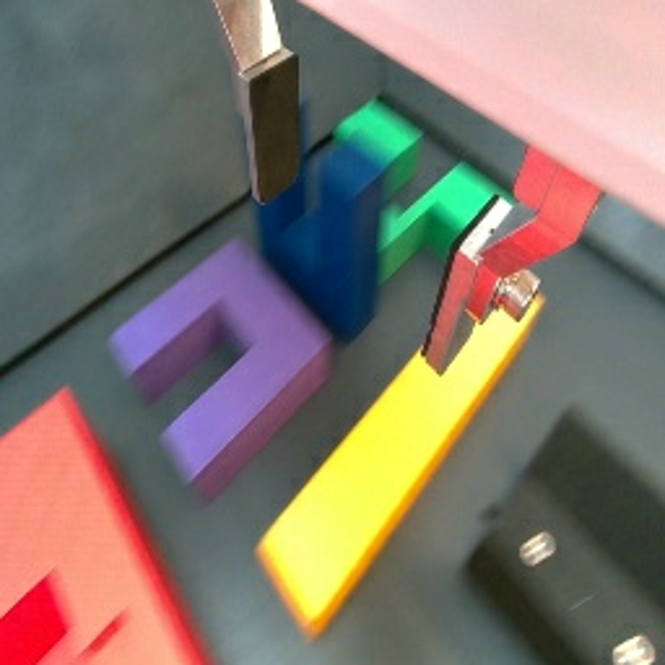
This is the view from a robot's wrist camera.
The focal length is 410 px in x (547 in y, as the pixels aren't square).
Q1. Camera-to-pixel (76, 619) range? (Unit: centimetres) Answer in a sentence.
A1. The camera sees pixel (76, 619) at a depth of 16.2 centimeters.

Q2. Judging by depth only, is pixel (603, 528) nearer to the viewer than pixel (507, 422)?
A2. Yes

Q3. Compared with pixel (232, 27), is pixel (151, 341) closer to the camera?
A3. No

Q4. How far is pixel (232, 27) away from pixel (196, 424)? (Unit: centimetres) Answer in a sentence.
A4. Pixel (232, 27) and pixel (196, 424) are 15.7 centimeters apart.

